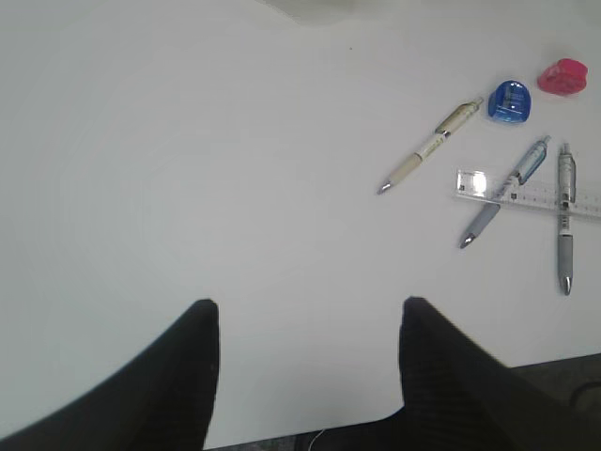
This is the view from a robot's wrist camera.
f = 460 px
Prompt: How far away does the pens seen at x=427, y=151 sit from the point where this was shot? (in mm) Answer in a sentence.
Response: The camera is separated from the pens seen at x=427, y=151 by 452 millimetres.

